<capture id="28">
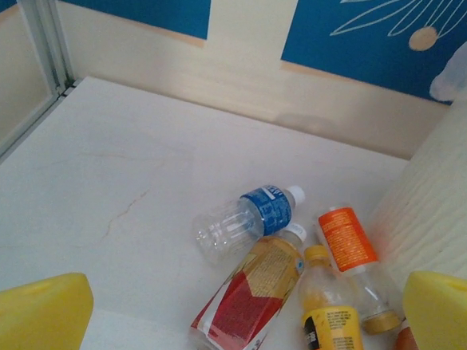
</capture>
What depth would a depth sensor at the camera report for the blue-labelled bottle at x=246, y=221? It's about 37.8 cm away.
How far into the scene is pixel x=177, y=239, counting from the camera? Estimated at 41.4 cm.
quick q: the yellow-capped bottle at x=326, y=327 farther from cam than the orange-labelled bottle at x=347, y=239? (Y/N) N
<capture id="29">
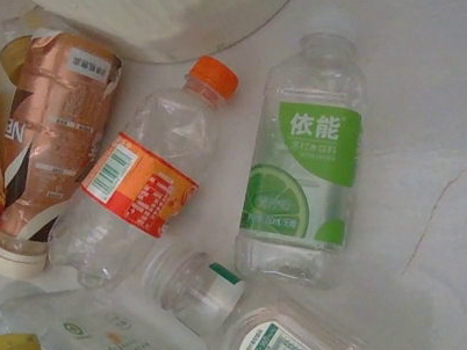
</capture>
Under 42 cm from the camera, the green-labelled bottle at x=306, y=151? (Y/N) Y
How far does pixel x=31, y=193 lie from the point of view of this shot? Around 29.8 cm.
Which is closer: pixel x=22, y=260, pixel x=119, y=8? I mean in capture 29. Pixel x=119, y=8 is closer.
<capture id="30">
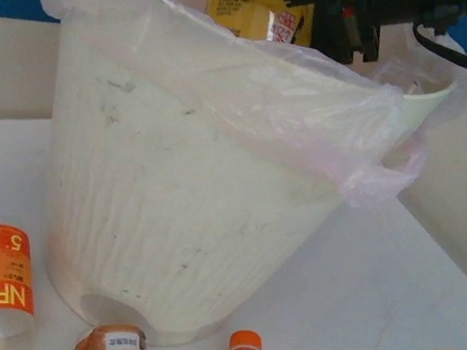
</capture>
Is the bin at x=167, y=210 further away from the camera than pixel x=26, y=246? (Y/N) N
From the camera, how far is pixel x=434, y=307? 60.1 cm from the camera.
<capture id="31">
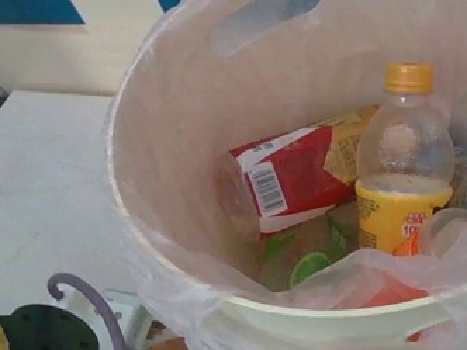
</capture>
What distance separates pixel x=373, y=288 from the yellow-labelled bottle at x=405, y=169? It's about 14.6 cm.
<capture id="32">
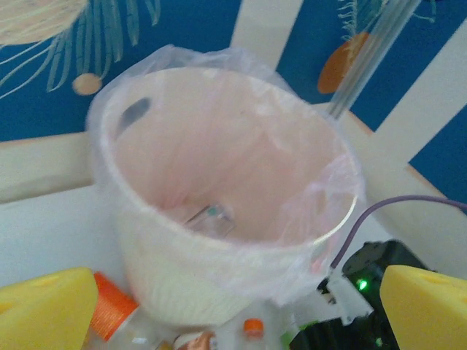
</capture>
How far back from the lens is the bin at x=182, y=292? Roughly 28.1 cm.
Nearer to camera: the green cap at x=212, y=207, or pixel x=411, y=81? Closer: the green cap at x=212, y=207
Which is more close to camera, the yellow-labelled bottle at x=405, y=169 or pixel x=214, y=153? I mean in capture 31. Closer: the yellow-labelled bottle at x=405, y=169
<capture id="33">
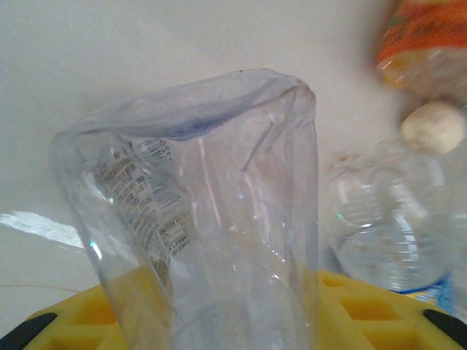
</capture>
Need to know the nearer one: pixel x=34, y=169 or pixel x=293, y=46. Pixel x=34, y=169, by the look of it.
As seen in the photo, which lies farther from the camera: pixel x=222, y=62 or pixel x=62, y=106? Pixel x=222, y=62 lies farther out.
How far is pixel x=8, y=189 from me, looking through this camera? Depth: 12.0 cm.
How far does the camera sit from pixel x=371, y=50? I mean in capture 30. It's about 30.2 cm away.
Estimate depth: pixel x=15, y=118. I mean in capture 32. Estimated at 39.5 cm.
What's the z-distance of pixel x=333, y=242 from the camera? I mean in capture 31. Its depth is about 43.4 cm.
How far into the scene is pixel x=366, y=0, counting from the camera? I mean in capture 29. Around 30.4 cm.
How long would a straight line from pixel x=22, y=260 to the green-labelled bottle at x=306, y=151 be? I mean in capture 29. Somewhere around 20.3 cm.
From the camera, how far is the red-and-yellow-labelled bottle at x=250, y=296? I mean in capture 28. It's roughly 31.7 cm from the lens.
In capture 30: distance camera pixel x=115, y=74 The camera is 23.1 cm from pixel x=115, y=74.
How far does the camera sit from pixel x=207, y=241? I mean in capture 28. Around 38.2 cm.
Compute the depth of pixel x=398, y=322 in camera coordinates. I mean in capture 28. About 34.5 cm.
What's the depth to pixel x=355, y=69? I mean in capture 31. About 42.4 cm.
